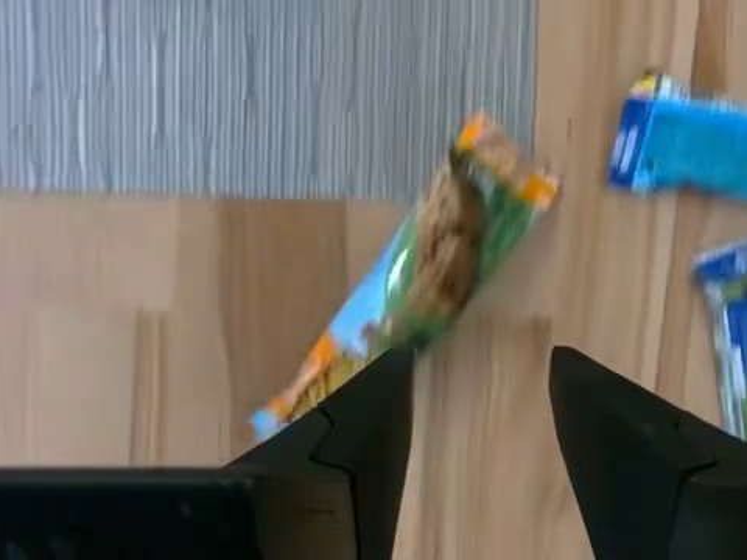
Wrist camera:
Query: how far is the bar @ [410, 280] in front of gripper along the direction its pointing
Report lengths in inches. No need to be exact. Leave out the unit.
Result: 2
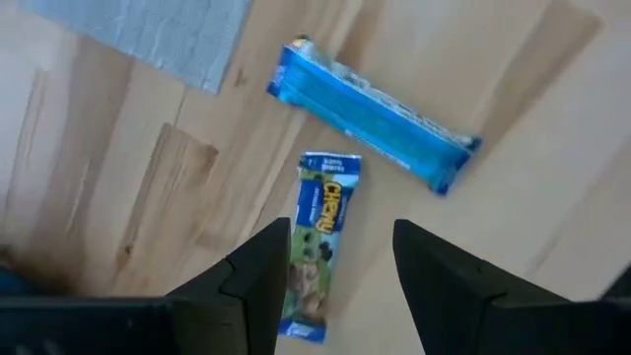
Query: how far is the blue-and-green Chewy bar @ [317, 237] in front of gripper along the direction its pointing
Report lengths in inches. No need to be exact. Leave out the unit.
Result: 4
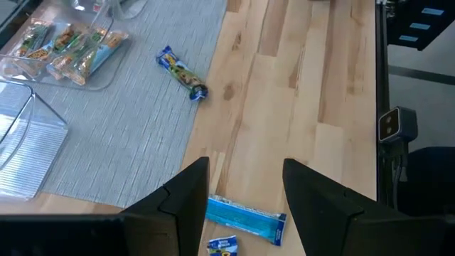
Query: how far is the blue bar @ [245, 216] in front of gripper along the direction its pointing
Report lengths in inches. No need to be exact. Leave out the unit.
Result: 6
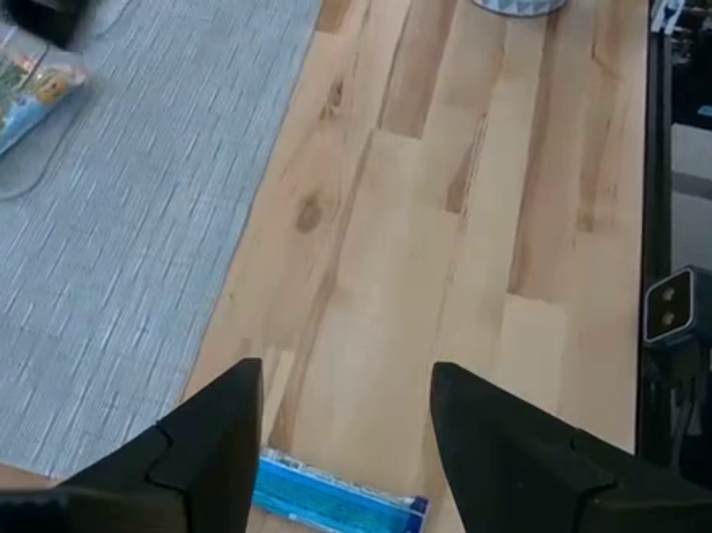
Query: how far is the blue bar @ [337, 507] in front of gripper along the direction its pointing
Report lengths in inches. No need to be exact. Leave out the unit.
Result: 6
